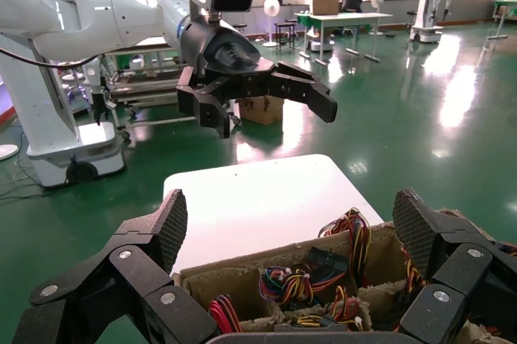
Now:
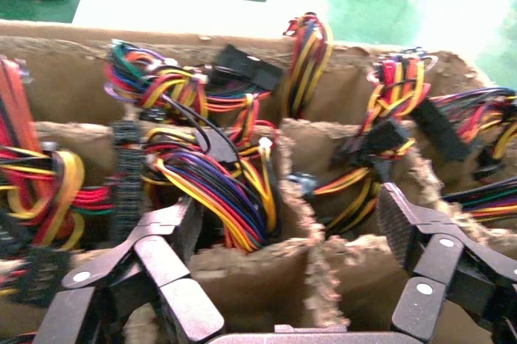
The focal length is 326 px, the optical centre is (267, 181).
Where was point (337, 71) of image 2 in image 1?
[378, 242]
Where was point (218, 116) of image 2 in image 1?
[318, 293]
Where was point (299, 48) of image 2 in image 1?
[352, 237]
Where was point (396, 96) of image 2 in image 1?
hidden
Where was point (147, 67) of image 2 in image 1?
[279, 278]
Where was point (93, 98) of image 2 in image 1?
[239, 294]
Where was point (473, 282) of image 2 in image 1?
on the gripper
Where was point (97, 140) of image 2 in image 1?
[263, 327]
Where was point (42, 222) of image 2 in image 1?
out of view
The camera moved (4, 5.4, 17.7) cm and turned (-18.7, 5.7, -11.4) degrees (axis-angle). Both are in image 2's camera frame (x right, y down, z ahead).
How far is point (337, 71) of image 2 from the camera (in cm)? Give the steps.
Match in image 1: (378, 242)
Lens distortion: small
With the camera's turn undone = (378, 242) rotated by (18.7, -5.7, 11.4) degrees = (338, 152)
Shift in y = 152 - 71 = 81 px
Pixels from centre = 152 - 181 = -29 px
Depth = (focal length * move down - pixels from centre * move ahead) / shift = (326 * 5.4 - (-29) * 17.7) / 81 = (1760.4 - (-513.3)) / 81 = 2273.7 / 81 = 28.1 cm
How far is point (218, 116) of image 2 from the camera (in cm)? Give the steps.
Match in image 1: (318, 293)
Lens distortion: small
With the camera's turn undone = (318, 293) rotated by (18.7, -5.7, 11.4) degrees = (272, 187)
Shift in y = 187 - 116 = 71 px
Pixels from centre = 187 - 181 = 6 px
Depth = (focal length * move down - pixels from centre * move ahead) / shift = (326 * 5.4 - 6 * 17.7) / 71 = (1760.4 - 106.2) / 71 = 1654.2 / 71 = 23.3 cm
